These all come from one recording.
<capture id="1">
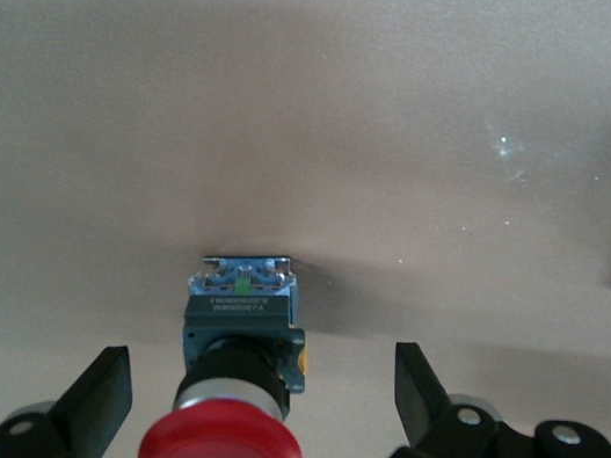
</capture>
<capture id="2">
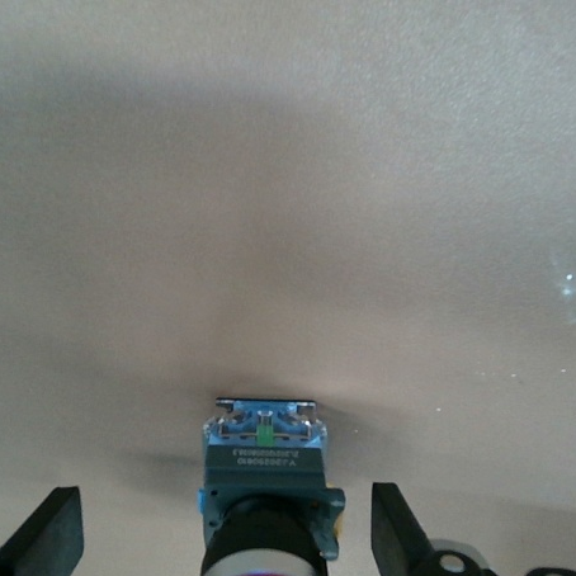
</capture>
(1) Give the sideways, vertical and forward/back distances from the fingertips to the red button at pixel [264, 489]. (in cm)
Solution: right by 1.2 / up by 1.9 / back by 3.5
